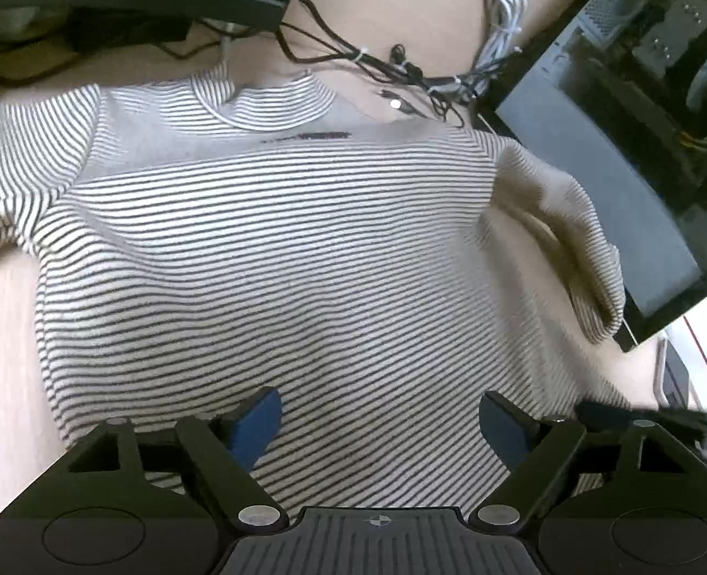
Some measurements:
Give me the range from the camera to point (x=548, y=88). 39.5 centimetres
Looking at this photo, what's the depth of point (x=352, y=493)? 14.9 centimetres
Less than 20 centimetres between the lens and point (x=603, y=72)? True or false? False
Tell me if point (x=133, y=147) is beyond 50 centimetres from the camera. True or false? False
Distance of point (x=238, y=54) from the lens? 32.2 centimetres
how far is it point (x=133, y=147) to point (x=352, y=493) 20.5 centimetres
